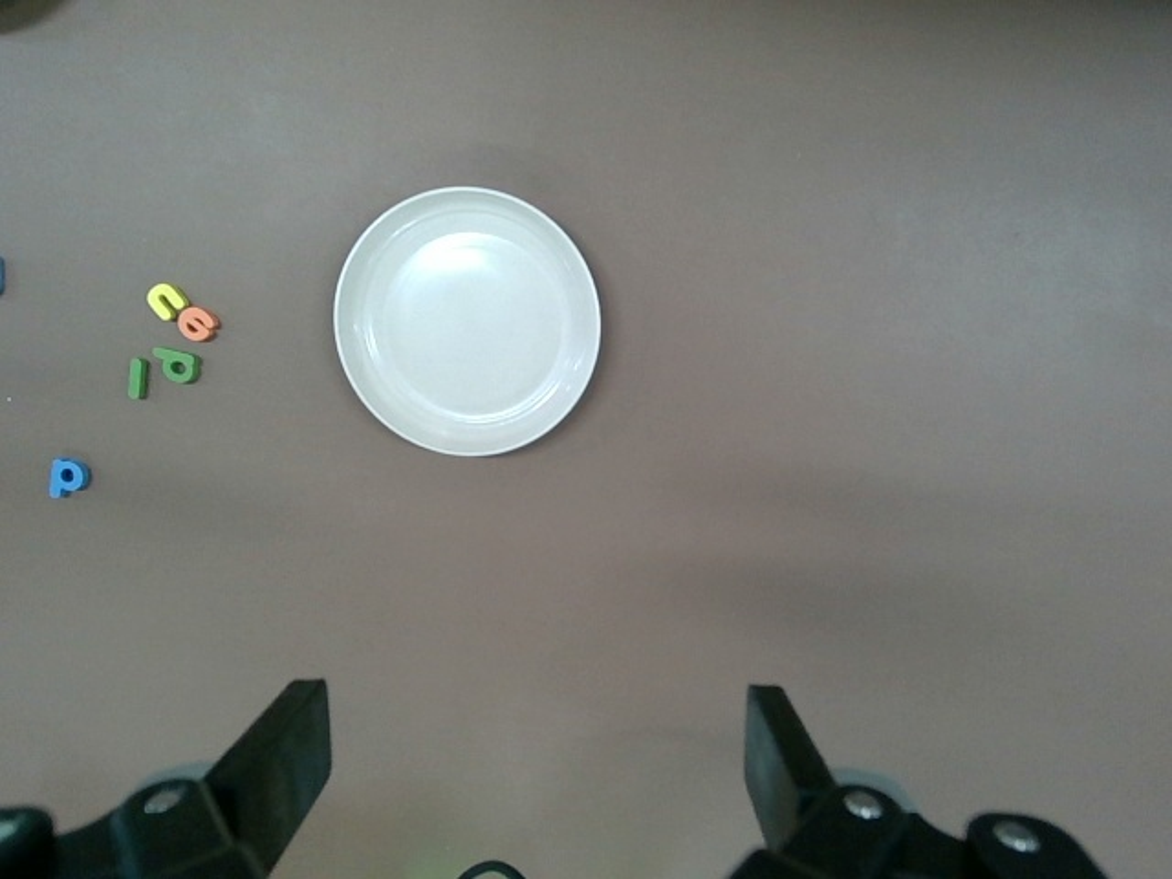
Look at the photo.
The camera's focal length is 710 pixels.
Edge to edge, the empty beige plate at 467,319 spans 200 millimeters.
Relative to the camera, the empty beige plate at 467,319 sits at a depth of 546 millimeters.
